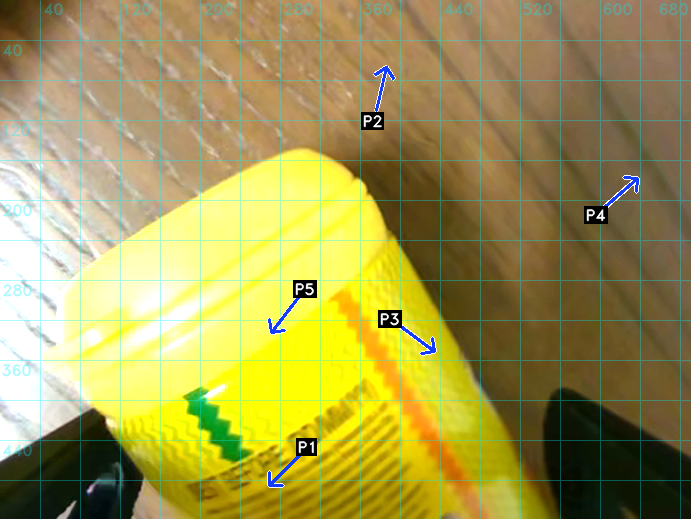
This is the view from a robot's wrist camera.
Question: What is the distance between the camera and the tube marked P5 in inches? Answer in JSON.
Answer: {"result_in": 2.3}

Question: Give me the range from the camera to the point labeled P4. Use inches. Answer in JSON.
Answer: {"result_in": 5.0}

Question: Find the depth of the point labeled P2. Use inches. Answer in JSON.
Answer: {"result_in": 4.4}

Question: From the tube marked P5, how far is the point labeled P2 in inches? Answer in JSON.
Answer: {"result_in": 3.1}

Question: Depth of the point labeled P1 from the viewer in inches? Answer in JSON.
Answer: {"result_in": 2.5}

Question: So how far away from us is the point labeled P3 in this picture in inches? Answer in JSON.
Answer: {"result_in": 2.7}

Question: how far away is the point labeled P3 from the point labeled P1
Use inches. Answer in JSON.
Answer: {"result_in": 1.2}

